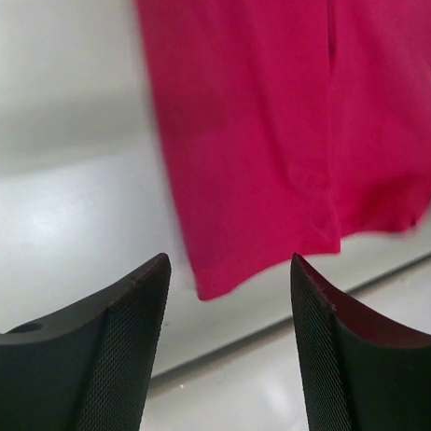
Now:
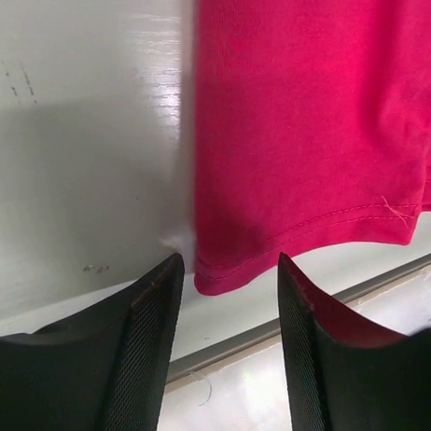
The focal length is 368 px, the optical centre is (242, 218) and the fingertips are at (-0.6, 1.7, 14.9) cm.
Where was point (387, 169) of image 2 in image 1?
[305, 207]
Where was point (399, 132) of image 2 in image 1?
[305, 184]
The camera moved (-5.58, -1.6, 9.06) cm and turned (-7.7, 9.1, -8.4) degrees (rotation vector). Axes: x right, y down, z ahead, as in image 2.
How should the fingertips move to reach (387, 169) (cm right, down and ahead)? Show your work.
Same point in image 1: (305, 207)
Lens distortion: small
With the camera's turn undone = (305, 207) rotated by (7.7, -9.1, 8.4) degrees = (251, 163)
Parallax in x = 251 - 387 = -136 px
Pixels from centre = 251 - 242 = 9 px
Depth = (focal length × move right - pixels from centre × move ahead) / parallax = (368 × (-5.58) - 9 × 9.06) / (-136) = (-2053.44 - 81.54) / (-136) = -2134.98 / (-136) = 15.7 cm
Right of the camera = (x - centre x) × depth / focal length = (387 - 242) × 15.7 / 368 = 6.2 cm
Down from the camera = (y - centre y) × depth / focal length = (169 - 218) × 15.7 / 368 = -2.1 cm
Offset = (right, down, depth) - fingertips = (6.2, -2.1, 15.7) - (-0.6, 1.7, 14.9) = (6.8, -3.8, 0.8) cm
Between the fingers? no
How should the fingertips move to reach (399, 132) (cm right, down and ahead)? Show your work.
Same point in image 1: (305, 184)
Lens distortion: small
With the camera's turn undone = (305, 184) rotated by (7.7, -9.1, 8.4) degrees = (255, 140)
Parallax in x = 255 - 399 = -144 px
Pixels from centre = 255 - 242 = 13 px
Depth = (focal length × move right - pixels from centre × move ahead) / parallax = (368 × (-5.58) - 13 × 9.06) / (-144) = (-2053.44 - 117.78) / (-144) = -2171.22 / (-144) = 15.1 cm
Right of the camera = (x - centre x) × depth / focal length = (399 - 242) × 15.1 / 368 = 6.4 cm
Down from the camera = (y - centre y) × depth / focal length = (132 - 218) × 15.1 / 368 = -3.5 cm
Offset = (right, down, depth) - fingertips = (6.4, -3.5, 15.1) - (-0.6, 1.7, 14.9) = (7.0, -5.2, 0.2) cm
Between the fingers? no
